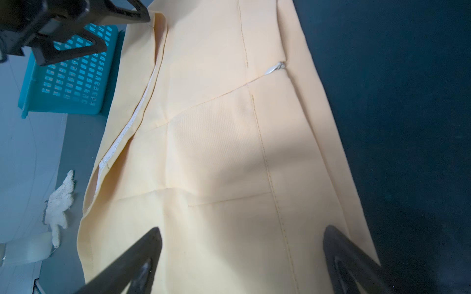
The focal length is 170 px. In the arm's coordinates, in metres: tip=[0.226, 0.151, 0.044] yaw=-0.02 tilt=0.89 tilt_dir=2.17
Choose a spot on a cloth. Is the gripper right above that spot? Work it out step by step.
Cloth: pixel (221, 164)
Spot straight below the gripper: (263, 225)
Gap right in the picture ≈ -0.032 m
Gap up in the picture ≈ 0.041 m
Picture right, in the arm's axes = (cos(yaw), sin(yaw)) = (cos(-0.02), sin(-0.02)) = (1.000, -0.020)
Picture up, in the arm's axes = (-sin(yaw), cos(yaw)) = (0.020, 1.000)
Move = gap right × picture right + gap up × picture up = -0.032 × (1.000, -0.020) + 0.041 × (0.020, 1.000) = (-0.031, 0.042) m
New position = tip + move = (0.226, 0.151) + (-0.031, 0.042) = (0.195, 0.193) m
Distance to move = √((-0.031)² + 0.042²) = 0.052 m
Lined up (within 0.02 m)? 0.052 ≥ 0.02, so no
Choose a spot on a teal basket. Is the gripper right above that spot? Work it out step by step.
Teal basket: pixel (64, 87)
Spot straight below the gripper: (263, 225)
Gap right in the picture ≈ -0.374 m
Gap up in the picture ≈ 0.191 m
Picture right, in the arm's axes = (cos(yaw), sin(yaw)) = (cos(-0.02), sin(-0.02)) = (1.000, -0.020)
Picture up, in the arm's axes = (-sin(yaw), cos(yaw)) = (0.020, 1.000)
Move = gap right × picture right + gap up × picture up = -0.374 × (1.000, -0.020) + 0.191 × (0.020, 1.000) = (-0.370, 0.198) m
New position = tip + move = (0.226, 0.151) + (-0.370, 0.198) = (-0.144, 0.349) m
Distance to move = √((-0.370)² + 0.198²) = 0.420 m
Lined up (within 0.02 m)? 0.420 ≥ 0.02, so no
